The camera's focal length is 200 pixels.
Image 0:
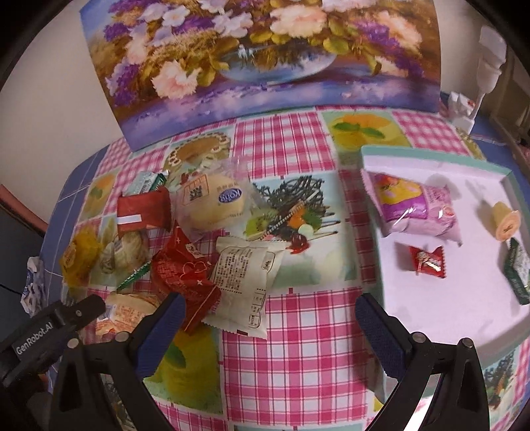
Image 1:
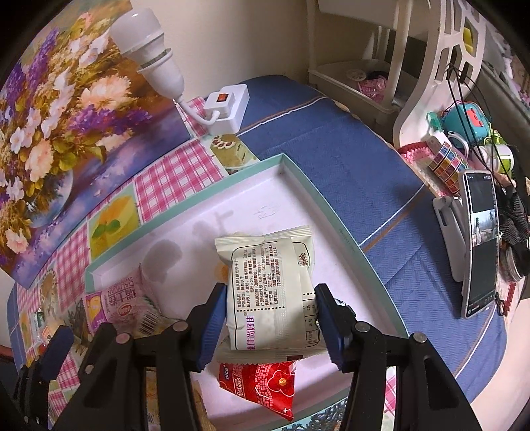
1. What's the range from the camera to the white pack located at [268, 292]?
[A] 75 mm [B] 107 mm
[B]
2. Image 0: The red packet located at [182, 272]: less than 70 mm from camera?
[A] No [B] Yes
[A]
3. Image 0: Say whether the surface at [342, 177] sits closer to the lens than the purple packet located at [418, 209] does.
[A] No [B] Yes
[A]
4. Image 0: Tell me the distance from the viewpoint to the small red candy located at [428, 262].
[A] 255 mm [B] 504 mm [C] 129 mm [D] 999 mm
[C]
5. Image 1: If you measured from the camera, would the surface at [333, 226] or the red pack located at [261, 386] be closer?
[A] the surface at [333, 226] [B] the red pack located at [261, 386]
[B]
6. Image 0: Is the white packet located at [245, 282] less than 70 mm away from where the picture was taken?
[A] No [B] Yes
[A]
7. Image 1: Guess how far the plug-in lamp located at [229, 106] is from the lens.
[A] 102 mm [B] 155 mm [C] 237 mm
[C]
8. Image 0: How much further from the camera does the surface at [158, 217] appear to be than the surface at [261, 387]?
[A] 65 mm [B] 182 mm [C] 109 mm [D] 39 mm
[A]
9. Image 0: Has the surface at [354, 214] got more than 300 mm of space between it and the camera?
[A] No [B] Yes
[A]
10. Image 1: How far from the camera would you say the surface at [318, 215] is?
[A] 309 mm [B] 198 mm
[B]
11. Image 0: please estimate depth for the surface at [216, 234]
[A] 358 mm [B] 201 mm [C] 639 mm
[B]
